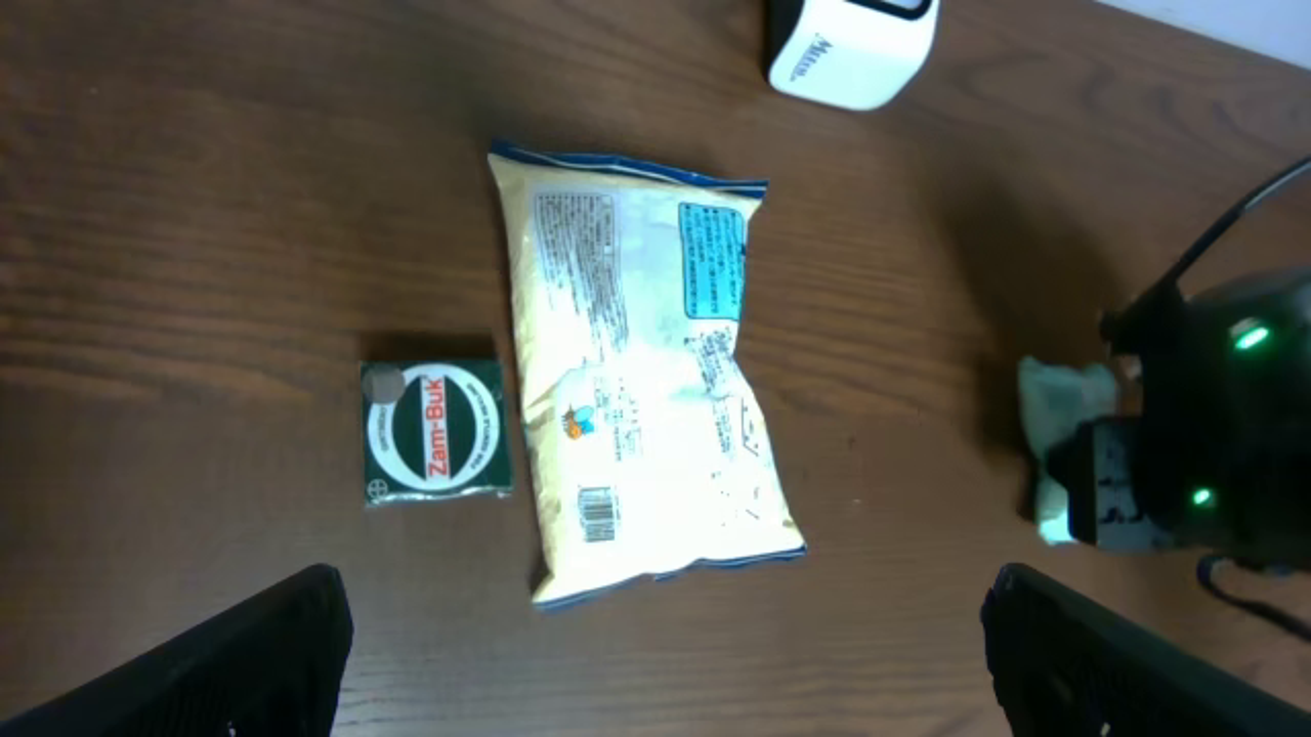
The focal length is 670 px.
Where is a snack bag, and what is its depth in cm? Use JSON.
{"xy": [662, 500], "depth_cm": 30.5}
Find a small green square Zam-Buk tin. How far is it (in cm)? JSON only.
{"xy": [435, 402], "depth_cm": 29.5}
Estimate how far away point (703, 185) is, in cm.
32.1
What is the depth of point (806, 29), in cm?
37.2
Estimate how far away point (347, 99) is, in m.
0.33
